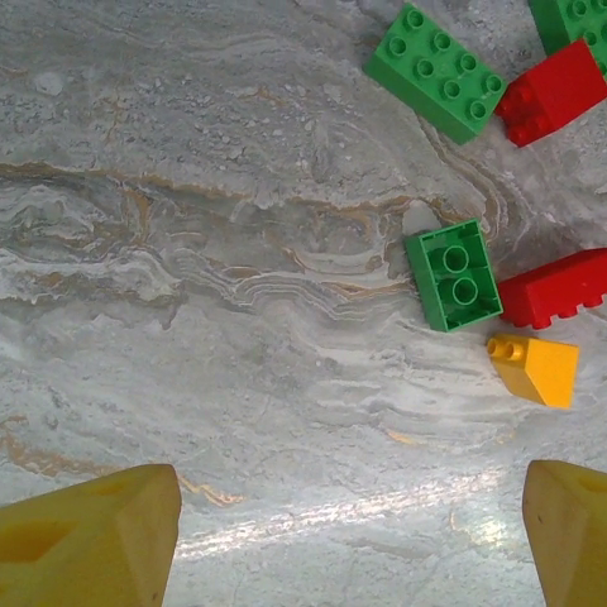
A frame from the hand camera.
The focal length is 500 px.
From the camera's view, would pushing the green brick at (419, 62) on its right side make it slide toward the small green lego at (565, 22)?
no
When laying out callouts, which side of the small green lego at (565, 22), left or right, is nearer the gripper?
left
